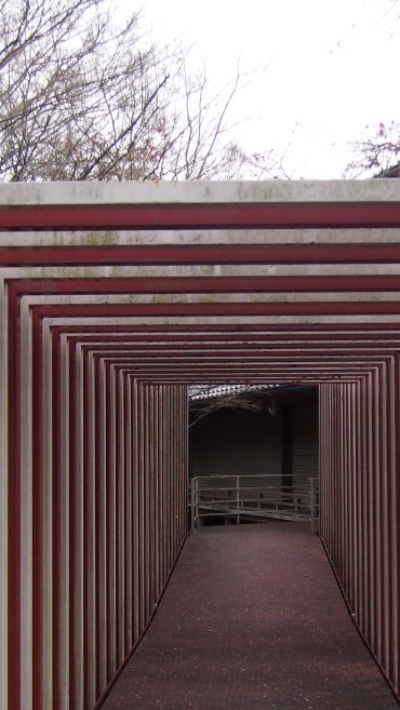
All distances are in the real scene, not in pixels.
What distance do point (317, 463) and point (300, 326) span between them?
14689 millimetres

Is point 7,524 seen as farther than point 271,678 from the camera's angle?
No

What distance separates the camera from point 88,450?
683 centimetres

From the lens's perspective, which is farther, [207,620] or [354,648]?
[207,620]

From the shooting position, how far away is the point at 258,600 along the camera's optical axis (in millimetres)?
11497

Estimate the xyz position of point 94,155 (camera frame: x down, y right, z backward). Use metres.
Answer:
(-2.59, -1.36, -12.46)

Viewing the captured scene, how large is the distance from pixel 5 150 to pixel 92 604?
6992 millimetres

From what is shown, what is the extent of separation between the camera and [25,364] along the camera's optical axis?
5.03m

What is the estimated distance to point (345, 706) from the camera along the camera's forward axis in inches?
262

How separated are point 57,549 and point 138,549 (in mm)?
4290

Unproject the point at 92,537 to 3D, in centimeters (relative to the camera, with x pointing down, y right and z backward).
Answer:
(135, -80, -693)

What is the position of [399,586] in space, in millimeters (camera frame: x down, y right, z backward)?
(1745, 1505, -6955)

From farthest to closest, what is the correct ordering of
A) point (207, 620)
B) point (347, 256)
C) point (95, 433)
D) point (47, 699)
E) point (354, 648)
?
point (207, 620) → point (354, 648) → point (95, 433) → point (47, 699) → point (347, 256)

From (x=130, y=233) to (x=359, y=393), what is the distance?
19.9ft

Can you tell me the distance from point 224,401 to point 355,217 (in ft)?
56.4

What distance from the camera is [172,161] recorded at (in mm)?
14042

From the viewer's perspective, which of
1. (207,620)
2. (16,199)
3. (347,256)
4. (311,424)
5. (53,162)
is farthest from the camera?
(311,424)

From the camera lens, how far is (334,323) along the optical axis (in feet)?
20.6

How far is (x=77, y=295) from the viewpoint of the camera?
5.30 m

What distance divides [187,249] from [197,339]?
103 inches

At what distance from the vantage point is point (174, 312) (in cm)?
582

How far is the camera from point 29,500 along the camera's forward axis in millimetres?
4992

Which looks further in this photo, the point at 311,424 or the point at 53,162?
the point at 311,424
